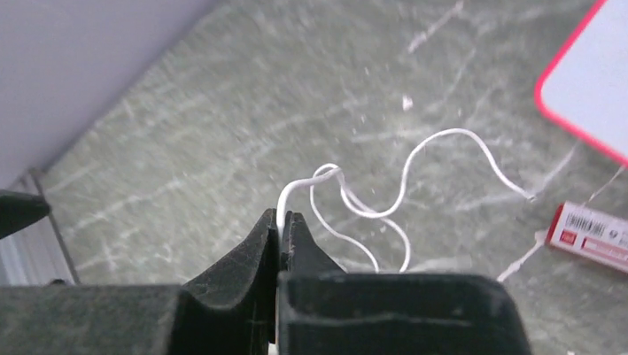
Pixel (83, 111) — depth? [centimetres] approximately 54.8 cm
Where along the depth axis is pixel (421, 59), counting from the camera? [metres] approximately 0.419 m
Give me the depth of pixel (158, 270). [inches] approximately 17.4 in
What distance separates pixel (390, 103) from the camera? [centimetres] approximately 41.5 cm
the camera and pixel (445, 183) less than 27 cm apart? no
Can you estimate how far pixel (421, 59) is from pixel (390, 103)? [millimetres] approximately 59 mm
